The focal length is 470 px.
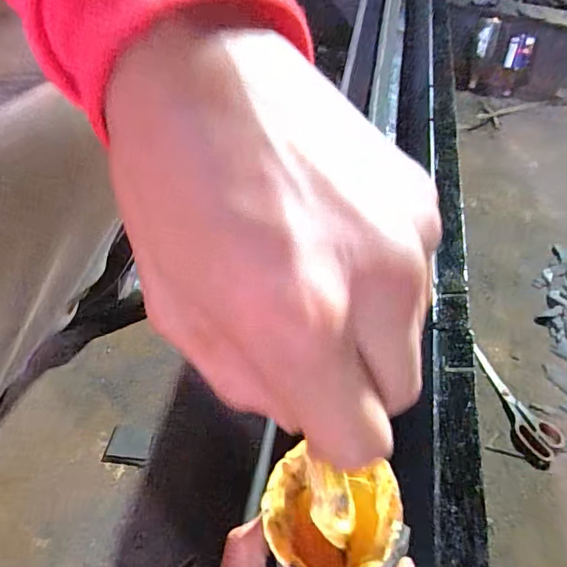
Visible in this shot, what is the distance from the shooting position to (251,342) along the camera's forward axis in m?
0.098

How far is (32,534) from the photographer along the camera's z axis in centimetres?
60.1

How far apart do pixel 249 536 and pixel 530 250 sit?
974 millimetres

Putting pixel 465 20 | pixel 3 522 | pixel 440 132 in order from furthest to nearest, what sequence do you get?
1. pixel 465 20
2. pixel 440 132
3. pixel 3 522

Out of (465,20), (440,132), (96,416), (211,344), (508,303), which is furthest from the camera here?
(465,20)

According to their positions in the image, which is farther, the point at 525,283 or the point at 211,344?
the point at 525,283

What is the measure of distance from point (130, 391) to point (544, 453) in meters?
0.657

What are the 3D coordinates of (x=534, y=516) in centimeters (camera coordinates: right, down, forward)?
(36.3, 33.6, 67.2)

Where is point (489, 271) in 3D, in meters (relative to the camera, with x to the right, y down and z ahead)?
(0.432, -0.026, 0.976)

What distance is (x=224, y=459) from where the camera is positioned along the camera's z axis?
67.4cm

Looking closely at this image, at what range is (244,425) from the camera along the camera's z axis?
2.304 feet

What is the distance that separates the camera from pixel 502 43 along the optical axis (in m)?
1.313

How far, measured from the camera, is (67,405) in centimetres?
70.9

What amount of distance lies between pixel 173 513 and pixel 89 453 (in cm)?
15.2

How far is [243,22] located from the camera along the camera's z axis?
11.4 centimetres

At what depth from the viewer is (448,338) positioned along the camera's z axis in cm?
53.2

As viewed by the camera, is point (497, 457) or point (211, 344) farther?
point (497, 457)

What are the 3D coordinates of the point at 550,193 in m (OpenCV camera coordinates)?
(0.657, -0.221, 1.143)

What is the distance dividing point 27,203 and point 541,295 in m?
0.914

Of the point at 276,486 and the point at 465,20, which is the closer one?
the point at 276,486

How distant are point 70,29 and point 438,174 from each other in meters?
0.682

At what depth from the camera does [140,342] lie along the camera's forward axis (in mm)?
788

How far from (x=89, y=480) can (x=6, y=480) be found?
0.109 metres
